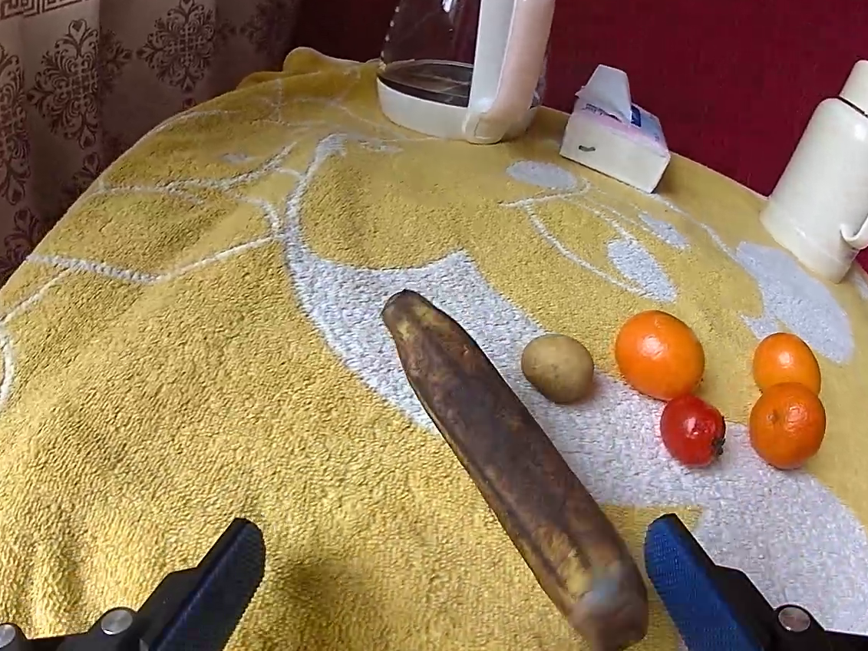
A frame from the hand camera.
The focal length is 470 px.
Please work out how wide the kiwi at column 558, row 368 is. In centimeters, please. Looks like 2.8 centimeters.
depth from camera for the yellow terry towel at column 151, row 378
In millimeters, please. Roughly 149 millimeters.
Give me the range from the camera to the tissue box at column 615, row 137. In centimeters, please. Maybe 34.4 centimeters.
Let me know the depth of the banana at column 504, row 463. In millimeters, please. It's about 125 millimeters away.
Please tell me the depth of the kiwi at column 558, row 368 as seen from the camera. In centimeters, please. The kiwi at column 558, row 368 sits about 17.5 centimeters away.
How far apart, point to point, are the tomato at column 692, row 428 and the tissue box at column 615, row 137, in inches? roughly 11.5 inches
